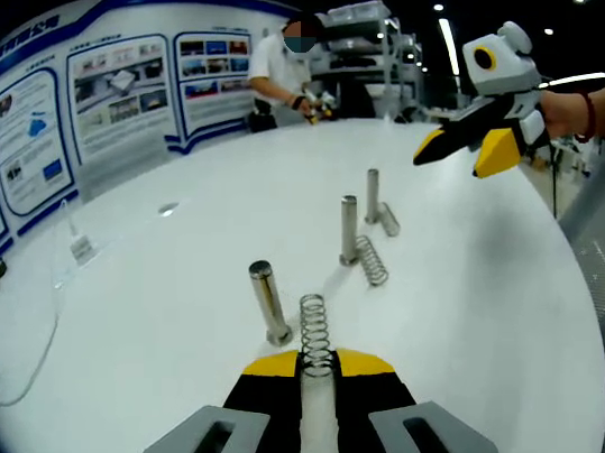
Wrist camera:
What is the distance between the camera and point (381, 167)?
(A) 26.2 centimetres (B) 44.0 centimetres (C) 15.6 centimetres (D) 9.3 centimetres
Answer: B
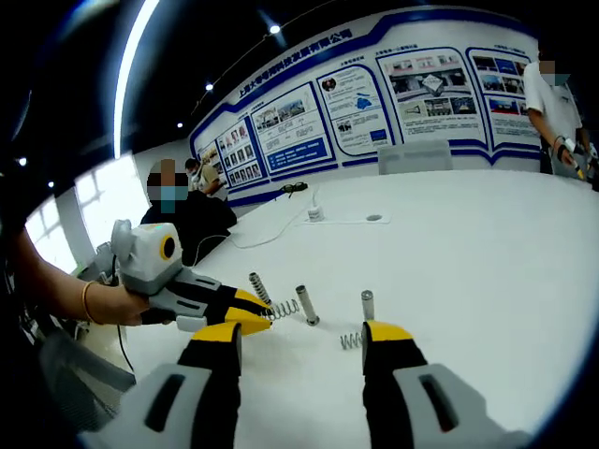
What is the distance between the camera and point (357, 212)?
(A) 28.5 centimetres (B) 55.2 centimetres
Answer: B
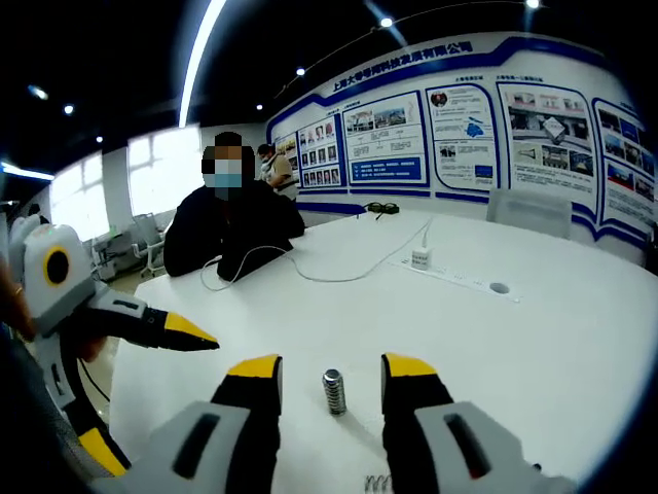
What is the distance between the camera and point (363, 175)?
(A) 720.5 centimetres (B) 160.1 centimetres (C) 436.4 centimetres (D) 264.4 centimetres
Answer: D
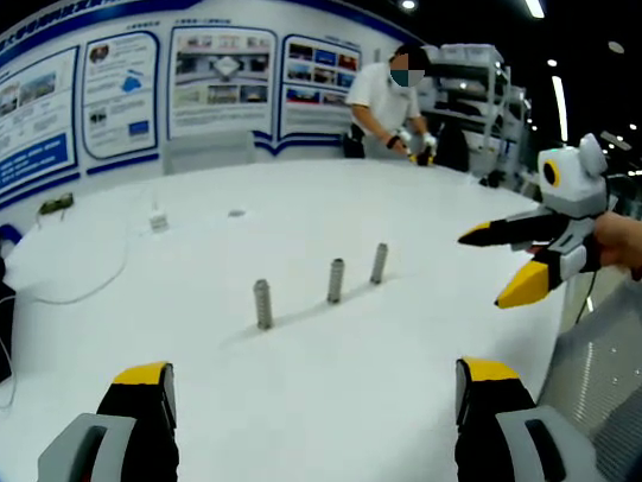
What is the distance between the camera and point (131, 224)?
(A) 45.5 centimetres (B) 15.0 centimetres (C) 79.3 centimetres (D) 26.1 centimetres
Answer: A
